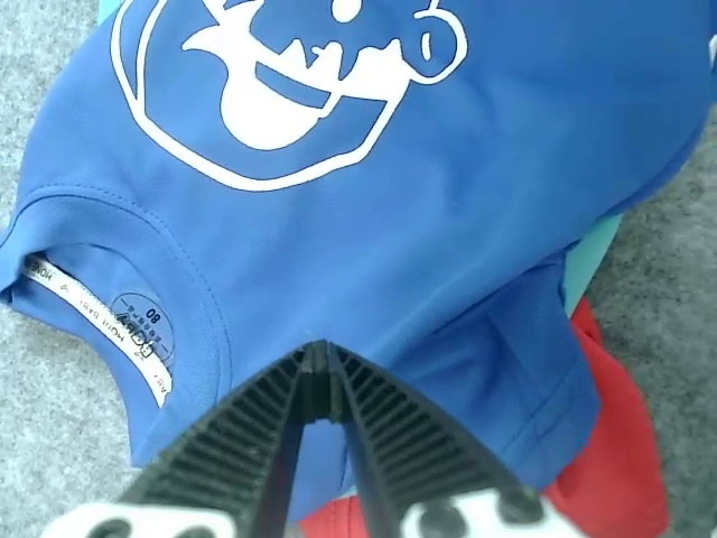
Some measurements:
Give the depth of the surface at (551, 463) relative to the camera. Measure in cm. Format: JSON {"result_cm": 16.5}
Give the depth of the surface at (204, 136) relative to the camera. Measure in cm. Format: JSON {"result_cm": 18.7}
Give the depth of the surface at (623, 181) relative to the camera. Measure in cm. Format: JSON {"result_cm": 16.7}
